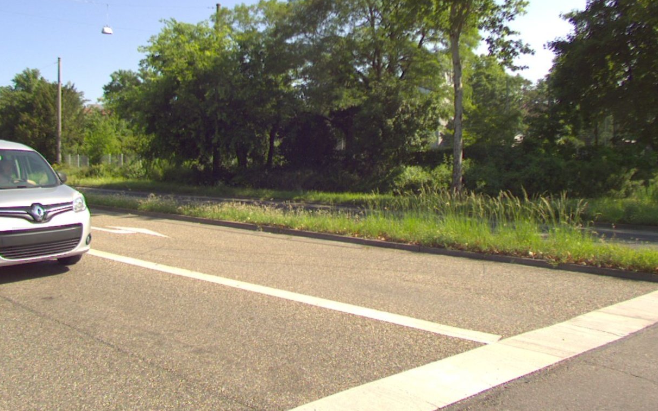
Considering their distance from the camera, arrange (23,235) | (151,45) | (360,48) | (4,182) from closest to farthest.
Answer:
(23,235) → (4,182) → (360,48) → (151,45)

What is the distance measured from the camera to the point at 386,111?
77.9ft

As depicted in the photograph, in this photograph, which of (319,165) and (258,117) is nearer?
(258,117)

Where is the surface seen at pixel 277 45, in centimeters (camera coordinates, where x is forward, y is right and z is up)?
(2248, -217, 659)

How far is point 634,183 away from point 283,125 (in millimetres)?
14090

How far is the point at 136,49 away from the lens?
24.6 metres

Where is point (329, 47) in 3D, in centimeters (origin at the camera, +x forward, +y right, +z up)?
(2143, 0, 616)

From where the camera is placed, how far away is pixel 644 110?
24.2 metres

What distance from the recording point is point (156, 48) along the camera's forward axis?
24.5 meters

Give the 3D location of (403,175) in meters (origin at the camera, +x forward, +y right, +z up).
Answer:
(23.16, 3.06, 1.27)

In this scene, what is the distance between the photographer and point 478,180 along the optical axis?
22.1 m

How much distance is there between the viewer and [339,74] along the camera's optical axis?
24.6 m

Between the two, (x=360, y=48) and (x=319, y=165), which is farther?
(x=319, y=165)

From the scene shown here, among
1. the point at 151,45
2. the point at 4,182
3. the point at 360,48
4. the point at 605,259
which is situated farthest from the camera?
the point at 151,45

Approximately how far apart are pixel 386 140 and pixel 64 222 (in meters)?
17.9

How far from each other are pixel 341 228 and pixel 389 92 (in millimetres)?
14715

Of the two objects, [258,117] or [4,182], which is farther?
[258,117]

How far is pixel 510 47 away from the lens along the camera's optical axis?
19.8 m

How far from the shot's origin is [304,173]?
1021 inches

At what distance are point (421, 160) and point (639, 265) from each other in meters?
20.4

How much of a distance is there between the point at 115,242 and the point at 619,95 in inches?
903

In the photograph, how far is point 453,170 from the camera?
74.8 ft

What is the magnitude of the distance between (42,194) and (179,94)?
61.0 feet
